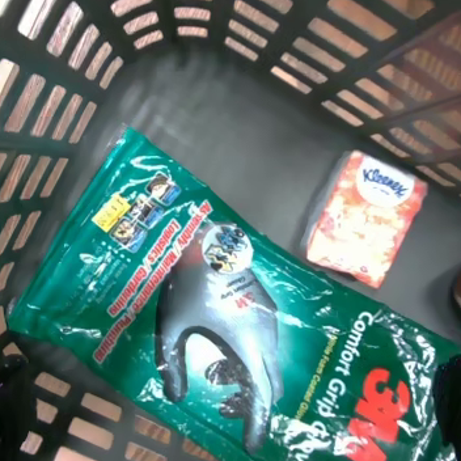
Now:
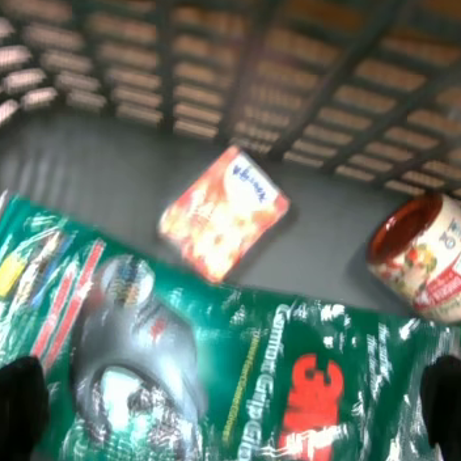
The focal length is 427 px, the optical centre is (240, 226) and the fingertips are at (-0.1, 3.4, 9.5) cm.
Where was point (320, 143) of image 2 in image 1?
out of view
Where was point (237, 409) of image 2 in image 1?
[308, 403]
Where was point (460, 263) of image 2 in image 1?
out of view
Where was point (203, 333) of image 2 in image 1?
[287, 320]
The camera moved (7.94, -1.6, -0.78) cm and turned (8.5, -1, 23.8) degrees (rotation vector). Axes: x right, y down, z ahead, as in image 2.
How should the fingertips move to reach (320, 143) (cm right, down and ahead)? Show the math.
In image 1: out of view, so can't triangulate
Depth by eye ≈ 24.8 cm
Right of the camera = (x - centre x) × depth / focal length = (320 - 240) × 24.8 / 427 = 4.6 cm
Down from the camera = (y - centre y) × depth / focal length = (143 - 226) × 24.8 / 427 = -4.8 cm
From the fingertips = (right, down, depth) - fingertips = (4.6, -4.8, 24.8) - (-0.1, 3.4, 9.5) = (4.7, -8.2, 15.3) cm
Between the fingers? no
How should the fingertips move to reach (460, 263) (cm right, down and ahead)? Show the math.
In image 1: out of view, so can't triangulate
Depth by eye ≈ 24.2 cm
Right of the camera = (x - centre x) × depth / focal length = (460 - 240) × 24.2 / 427 = 12.5 cm
Down from the camera = (y - centre y) × depth / focal length = (263 - 226) × 24.2 / 427 = 2.1 cm
From the fingertips = (right, down, depth) - fingertips = (12.5, 2.1, 24.2) - (-0.1, 3.4, 9.5) = (12.6, -1.3, 14.7) cm
Between the fingers? no
